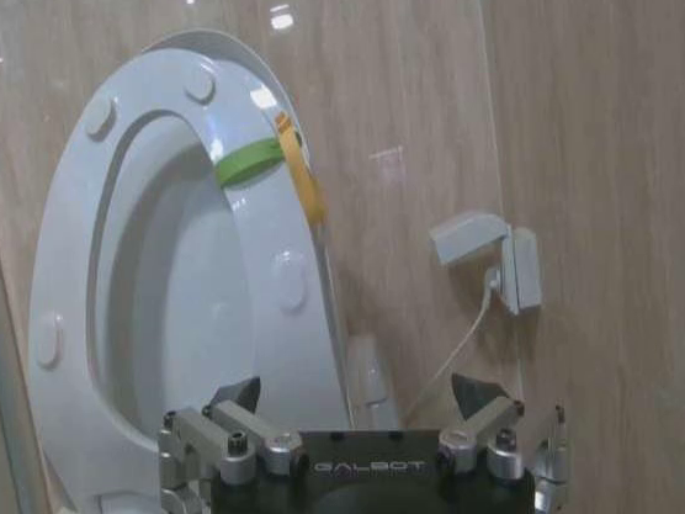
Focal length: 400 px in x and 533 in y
Tell me whether the point at [615, 401] is closer to the camera than the point at [622, 30]. Return JSON. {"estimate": false}
Let me check the distance from the point at [259, 286] to the point at [622, 30]. Measure in centimetres. A rough figure will do. Return JSON. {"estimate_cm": 41}
Would you say the point at [498, 123] is behind the point at [259, 286], depth-wise, from the camera's view? Return JSON. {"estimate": true}
Camera-to-point at [176, 211] range (centimetres)? A rough figure will do. Return JSON. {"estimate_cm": 56}
which of the point at [664, 454] and the point at [109, 298] does the camera see from farther away
Return JSON. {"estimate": "point at [109, 298]"}
how far is the point at [498, 123] from the point at [176, 211] in real life
Measure in centimetres. A rough figure will do. Return JSON. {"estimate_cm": 59}
How long would a straight line from the point at [109, 298] to the point at [664, 454] be (centimetres)? A rough figure will do. Return JSON. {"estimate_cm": 63}
